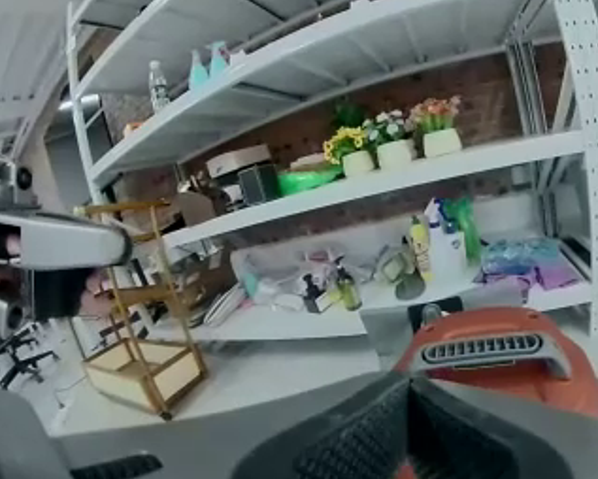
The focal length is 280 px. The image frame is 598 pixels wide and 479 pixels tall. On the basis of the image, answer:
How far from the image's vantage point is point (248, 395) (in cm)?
106.2

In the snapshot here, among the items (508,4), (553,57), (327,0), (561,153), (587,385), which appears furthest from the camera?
(327,0)

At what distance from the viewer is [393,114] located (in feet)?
2.837

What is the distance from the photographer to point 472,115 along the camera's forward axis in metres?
1.048

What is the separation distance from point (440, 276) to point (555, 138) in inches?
22.02

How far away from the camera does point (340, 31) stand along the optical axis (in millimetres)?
637

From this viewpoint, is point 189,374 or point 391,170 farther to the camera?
point 189,374

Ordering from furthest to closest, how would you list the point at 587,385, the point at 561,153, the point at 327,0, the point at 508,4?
the point at 327,0
the point at 508,4
the point at 561,153
the point at 587,385

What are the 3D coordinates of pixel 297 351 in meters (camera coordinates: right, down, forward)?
(-0.025, 0.467, 1.201)

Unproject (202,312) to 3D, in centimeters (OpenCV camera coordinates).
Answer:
(-44.3, 31.9, 135.0)

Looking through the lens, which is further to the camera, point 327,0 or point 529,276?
point 327,0

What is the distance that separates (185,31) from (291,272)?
49.73 inches

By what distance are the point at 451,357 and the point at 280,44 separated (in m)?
0.837

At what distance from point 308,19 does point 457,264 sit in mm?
1335

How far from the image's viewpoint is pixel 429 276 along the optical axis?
92.5 centimetres

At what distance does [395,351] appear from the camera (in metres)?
0.460

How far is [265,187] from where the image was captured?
94.7 centimetres

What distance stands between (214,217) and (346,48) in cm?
70.0

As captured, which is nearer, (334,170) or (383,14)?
(383,14)

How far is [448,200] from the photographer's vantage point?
3.332 ft

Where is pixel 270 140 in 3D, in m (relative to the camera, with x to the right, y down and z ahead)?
(-0.171, -0.534, 1.598)

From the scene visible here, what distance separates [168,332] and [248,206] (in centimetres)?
83.8

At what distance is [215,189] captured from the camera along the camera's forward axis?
3.550ft
